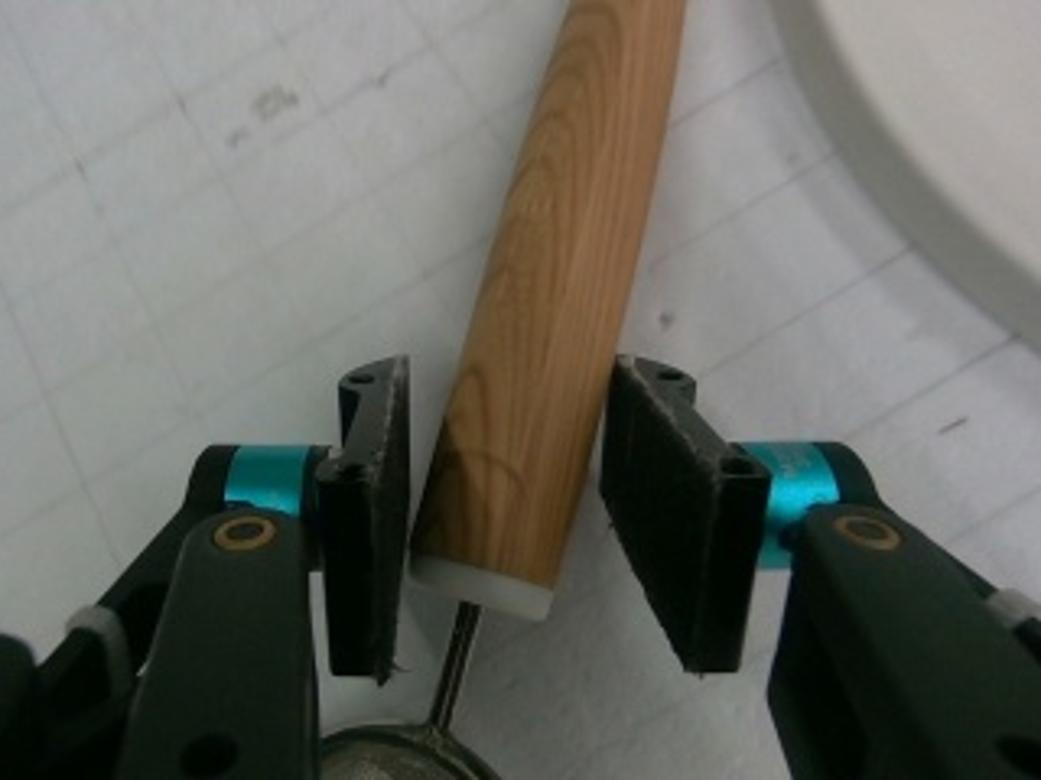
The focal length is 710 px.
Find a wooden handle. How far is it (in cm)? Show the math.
Location: (509, 463)
Edge pixels: (486, 278), (622, 313)
Span in the image = √((622 - 486)² + (313 - 278)²) = 140 px
True span ≈ 1.7 cm
Distance = focal length × true span / span in the image = 710 × 1.7 / 140 = 8.6 cm
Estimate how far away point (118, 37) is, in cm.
14.4
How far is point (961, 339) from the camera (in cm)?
10.7
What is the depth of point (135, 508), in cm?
12.3
